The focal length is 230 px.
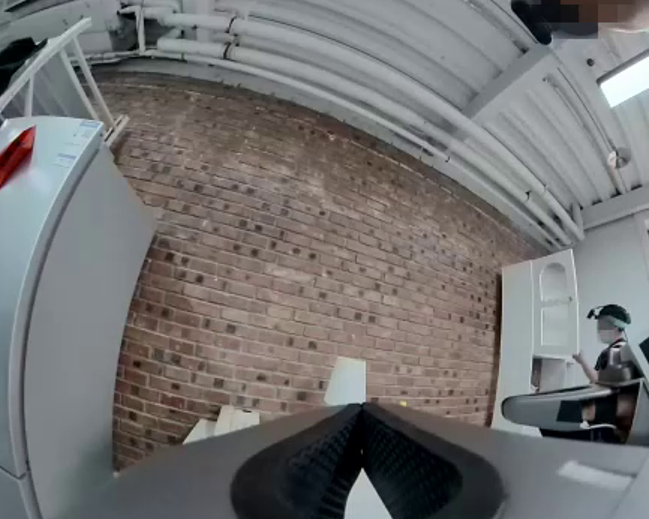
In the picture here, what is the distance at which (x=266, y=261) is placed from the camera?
105.4 centimetres

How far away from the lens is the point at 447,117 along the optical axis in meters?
1.233

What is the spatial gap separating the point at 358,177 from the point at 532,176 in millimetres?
1479

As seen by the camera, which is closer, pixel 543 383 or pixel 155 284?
pixel 155 284

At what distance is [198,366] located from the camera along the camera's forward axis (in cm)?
84.4

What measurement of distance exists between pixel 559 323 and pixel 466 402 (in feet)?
2.804

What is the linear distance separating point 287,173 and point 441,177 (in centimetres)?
121.5

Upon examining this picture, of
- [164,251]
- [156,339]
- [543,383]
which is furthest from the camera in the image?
[543,383]

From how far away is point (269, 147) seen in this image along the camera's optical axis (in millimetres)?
1247

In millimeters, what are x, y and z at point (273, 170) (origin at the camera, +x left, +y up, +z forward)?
(277, 479, 1211)

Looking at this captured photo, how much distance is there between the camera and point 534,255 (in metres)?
1.907

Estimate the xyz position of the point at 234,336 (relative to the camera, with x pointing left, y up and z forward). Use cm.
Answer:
(39.3, -31.9, 92.1)

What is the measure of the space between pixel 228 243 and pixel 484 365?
1796 mm

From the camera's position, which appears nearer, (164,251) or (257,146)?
(164,251)

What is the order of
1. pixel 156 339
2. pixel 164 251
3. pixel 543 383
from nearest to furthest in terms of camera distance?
pixel 156 339 < pixel 164 251 < pixel 543 383

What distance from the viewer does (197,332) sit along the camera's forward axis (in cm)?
88.6

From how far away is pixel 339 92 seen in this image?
4.171 feet

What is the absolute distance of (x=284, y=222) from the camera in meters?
1.138

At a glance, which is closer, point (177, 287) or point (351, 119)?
point (177, 287)

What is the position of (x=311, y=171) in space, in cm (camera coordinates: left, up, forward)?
(8.3, 49.6, 127.7)

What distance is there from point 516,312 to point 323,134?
5.976ft

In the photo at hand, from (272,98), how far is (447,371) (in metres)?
2.079

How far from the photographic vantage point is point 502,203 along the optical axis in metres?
1.781
